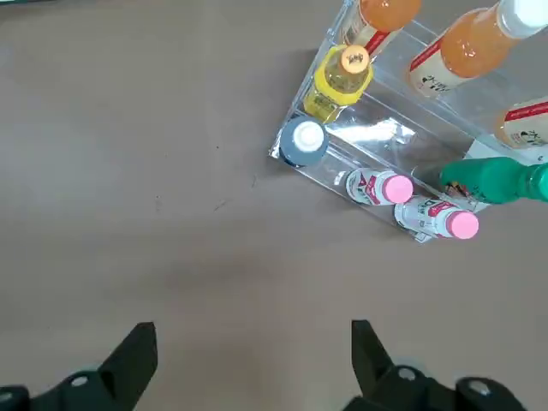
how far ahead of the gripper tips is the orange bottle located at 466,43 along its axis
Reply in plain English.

185 millimeters along the approach axis.

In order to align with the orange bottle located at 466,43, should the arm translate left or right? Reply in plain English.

The answer is right.

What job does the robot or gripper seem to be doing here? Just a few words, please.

Sorting or handling bottles

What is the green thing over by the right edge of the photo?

It is a green plastic bottle.

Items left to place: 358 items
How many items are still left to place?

There are 358 items left to place.

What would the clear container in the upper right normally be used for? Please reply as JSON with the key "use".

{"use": "holding and organizing items"}

